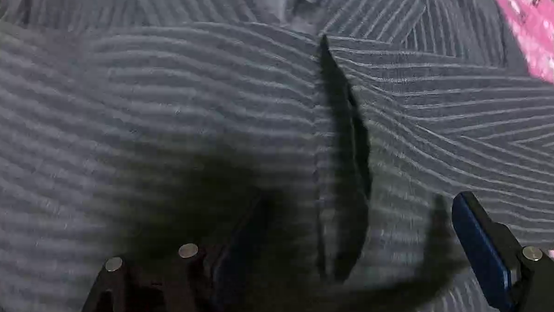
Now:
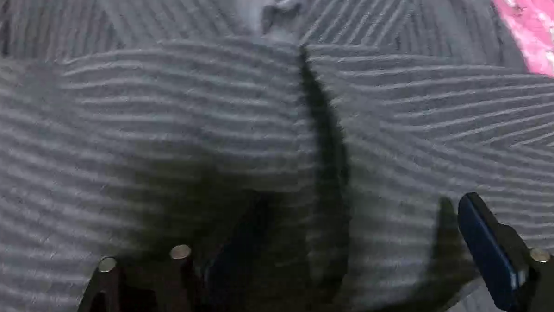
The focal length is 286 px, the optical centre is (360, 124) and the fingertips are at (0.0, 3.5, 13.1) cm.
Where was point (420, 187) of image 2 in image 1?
[431, 174]
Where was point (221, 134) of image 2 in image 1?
[242, 113]
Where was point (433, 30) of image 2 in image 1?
[443, 31]
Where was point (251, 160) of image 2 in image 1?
[271, 139]
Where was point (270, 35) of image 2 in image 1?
[292, 25]
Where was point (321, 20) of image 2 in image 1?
[341, 14]
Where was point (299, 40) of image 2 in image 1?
[318, 31]
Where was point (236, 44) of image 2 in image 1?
[260, 30]
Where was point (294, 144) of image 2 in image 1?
[312, 128]
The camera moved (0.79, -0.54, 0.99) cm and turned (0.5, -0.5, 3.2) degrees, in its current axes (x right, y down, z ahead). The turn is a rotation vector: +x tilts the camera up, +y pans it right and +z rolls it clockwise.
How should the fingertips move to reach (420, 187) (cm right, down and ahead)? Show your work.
Match in image 1: (431, 174)
Lens distortion: too large to triangulate
Estimated depth ~ 12.1 cm
Right of the camera = (x - centre x) * depth / focal length = (420 - 360) * 12.1 / 286 = 2.5 cm
Down from the camera = (y - centre y) * depth / focal length = (187 - 124) * 12.1 / 286 = 2.7 cm
Offset = (right, down, depth) - fingertips = (2.5, 2.7, 12.1) - (0.0, 3.5, 13.1) = (2.5, -0.8, -1.0) cm
Would the fingertips close on that exact spot? maybe
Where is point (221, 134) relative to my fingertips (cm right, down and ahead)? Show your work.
Match in image 1: (242, 113)
Lens distortion: too large to triangulate
Estimated depth ~ 11.3 cm
Right of the camera ~ -6.0 cm
Down from the camera ~ 0.4 cm
Offset = (right, down, depth) - fingertips = (-6.0, 0.4, 11.3) - (0.0, 3.5, 13.1) = (-6.0, -3.1, -1.8) cm
Would the fingertips close on that exact spot? no
